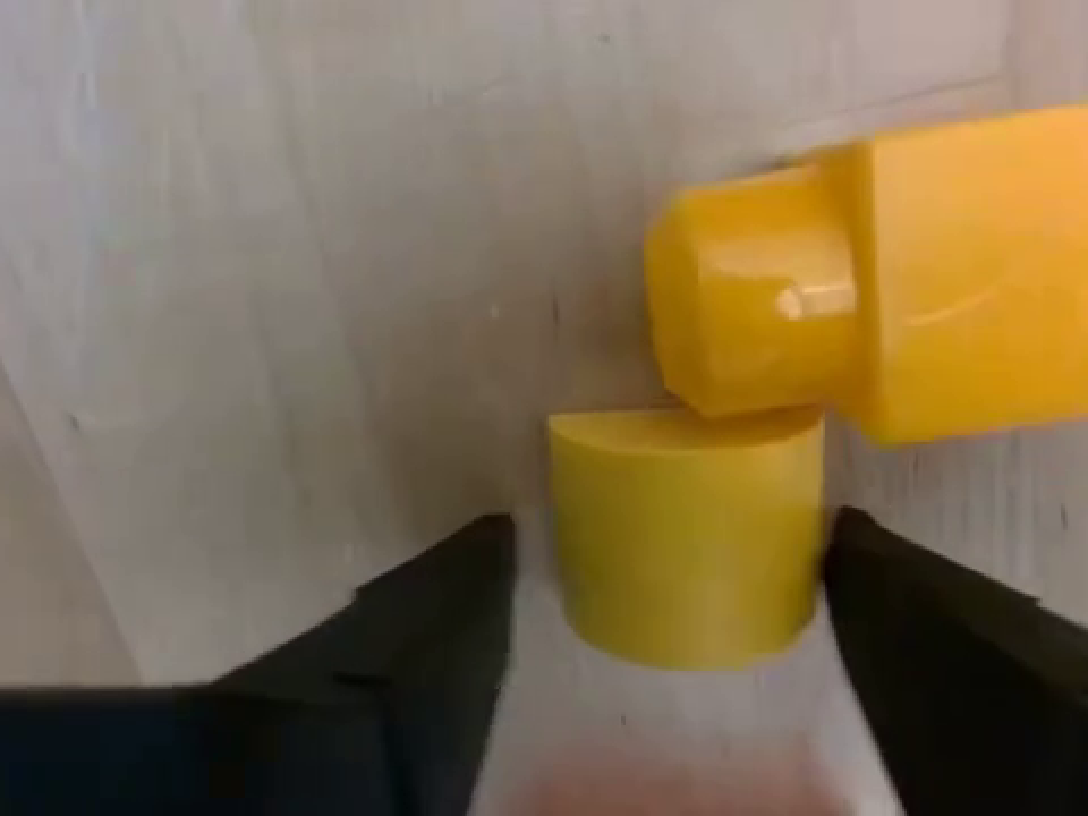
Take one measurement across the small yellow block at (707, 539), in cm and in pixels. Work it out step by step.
Physical size ≈ 3.4 cm
Endpoints: (554, 539), (823, 539)
Apparent size = 823 - 554 = 269 px
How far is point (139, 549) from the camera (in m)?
0.104
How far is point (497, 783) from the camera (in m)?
0.118
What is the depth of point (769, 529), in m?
0.084
